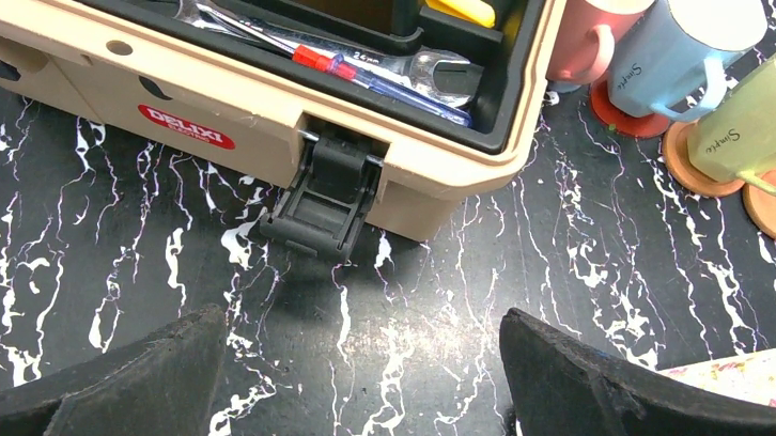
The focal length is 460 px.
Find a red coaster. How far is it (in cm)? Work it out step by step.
Location: (646, 127)
Edge pixels: (590, 93), (659, 135)
Size in pixels = sqrt((659 - 590)^2 + (135 - 93)^2) = 81 px
Actual size ≈ 8.0 cm
Depth = focal length * actual size / size in pixels = 460 * 8.0 / 81 = 45.4 cm
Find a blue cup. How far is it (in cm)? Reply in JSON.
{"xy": [693, 36], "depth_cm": 36.0}
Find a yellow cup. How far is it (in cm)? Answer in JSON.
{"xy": [765, 127], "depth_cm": 36.9}
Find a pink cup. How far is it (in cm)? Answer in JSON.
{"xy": [579, 48], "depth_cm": 40.3}
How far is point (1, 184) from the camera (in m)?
0.392
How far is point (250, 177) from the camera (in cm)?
41.4
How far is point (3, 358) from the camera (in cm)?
35.3
